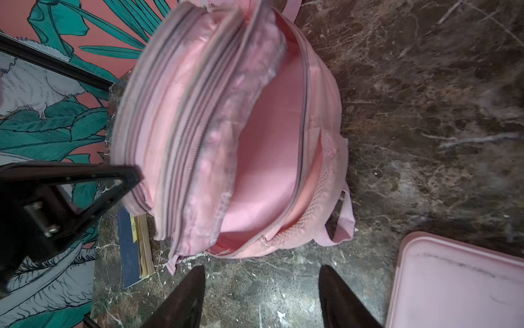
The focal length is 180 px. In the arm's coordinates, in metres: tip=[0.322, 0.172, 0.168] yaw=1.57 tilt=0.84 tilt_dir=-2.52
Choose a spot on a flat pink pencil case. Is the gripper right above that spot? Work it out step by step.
Flat pink pencil case: at (459, 283)
Spot straight below the gripper: (323, 238)
Error right in the picture ≈ 0.102 m
Error up in the picture ≈ -0.022 m
Picture right, in the arm's axes = (cos(yaw), sin(yaw)) = (cos(1.57), sin(1.57)) = (0.001, 1.000)
Picture up, in the arm's axes = (-sin(yaw), cos(yaw)) = (-1.000, 0.001)
Move = error right × picture right + error up × picture up = 0.102 × (0.001, 1.000) + (-0.022) × (-1.000, 0.001) = (0.022, 0.102) m
Goal = tip + move = (0.322, 0.172) + (0.022, 0.102) = (0.344, 0.274) m
Distance to move = √(0.022² + 0.102²) = 0.104 m
Lined up (within 0.02 m)? 0.104 ≥ 0.02, so no
